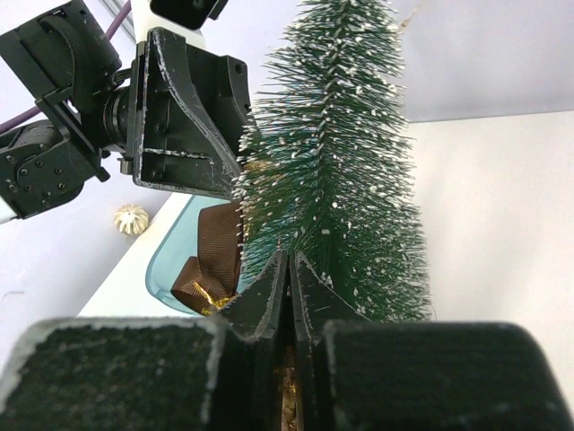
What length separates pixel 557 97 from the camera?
1.647ft

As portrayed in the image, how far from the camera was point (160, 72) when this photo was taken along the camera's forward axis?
0.715 ft

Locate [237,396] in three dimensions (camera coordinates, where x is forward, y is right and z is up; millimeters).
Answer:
(49, -8, -25)

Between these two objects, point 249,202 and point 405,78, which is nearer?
point 249,202

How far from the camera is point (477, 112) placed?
0.582 m

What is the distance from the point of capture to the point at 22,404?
2.9 cm

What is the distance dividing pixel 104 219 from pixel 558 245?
34.43 inches

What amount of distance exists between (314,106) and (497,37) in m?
0.494

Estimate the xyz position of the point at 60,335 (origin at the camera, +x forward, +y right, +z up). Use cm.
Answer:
(3.3, -2.2, -1.1)

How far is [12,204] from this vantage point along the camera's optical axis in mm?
280

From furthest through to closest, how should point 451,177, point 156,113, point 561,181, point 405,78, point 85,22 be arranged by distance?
point 405,78
point 451,177
point 561,181
point 85,22
point 156,113

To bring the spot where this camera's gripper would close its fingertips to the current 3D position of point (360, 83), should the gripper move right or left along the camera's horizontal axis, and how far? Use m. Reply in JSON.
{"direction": "right", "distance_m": 0.027}

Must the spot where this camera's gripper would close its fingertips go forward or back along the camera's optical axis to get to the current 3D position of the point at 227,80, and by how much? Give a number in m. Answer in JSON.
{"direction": "forward", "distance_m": 0.106}

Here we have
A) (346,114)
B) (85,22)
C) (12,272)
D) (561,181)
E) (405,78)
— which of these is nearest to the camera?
(346,114)

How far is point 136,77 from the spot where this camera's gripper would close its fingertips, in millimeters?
166

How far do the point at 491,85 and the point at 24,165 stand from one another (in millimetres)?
602

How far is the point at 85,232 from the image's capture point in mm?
812

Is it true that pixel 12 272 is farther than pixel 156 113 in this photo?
Yes

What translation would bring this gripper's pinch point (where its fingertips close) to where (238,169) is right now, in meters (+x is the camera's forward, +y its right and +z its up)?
(0.050, -0.029, 0.045)

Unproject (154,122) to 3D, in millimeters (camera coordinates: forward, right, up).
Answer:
(223, -87, 61)

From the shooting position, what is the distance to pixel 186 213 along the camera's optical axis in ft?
2.114

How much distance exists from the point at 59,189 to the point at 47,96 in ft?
0.249

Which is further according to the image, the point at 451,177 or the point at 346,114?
the point at 451,177

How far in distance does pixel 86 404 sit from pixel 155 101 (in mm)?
223

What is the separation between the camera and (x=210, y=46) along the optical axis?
0.762 metres

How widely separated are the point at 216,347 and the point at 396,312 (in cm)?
12.7

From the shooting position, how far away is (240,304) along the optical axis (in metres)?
0.087
